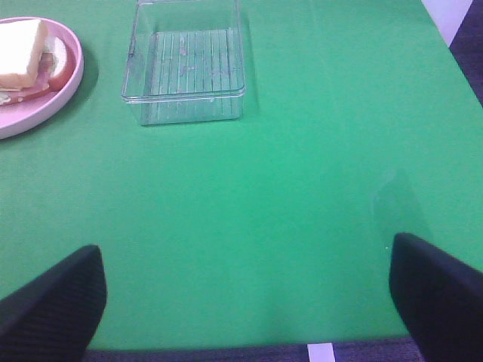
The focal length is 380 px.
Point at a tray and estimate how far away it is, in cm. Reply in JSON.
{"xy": [185, 101], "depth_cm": 40.8}
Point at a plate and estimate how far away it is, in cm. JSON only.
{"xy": [69, 84], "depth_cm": 44.0}
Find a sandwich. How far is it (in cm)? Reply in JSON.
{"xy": [23, 56], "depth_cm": 45.5}
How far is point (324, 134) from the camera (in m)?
0.423
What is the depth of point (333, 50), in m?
0.501
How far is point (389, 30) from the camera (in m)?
0.523
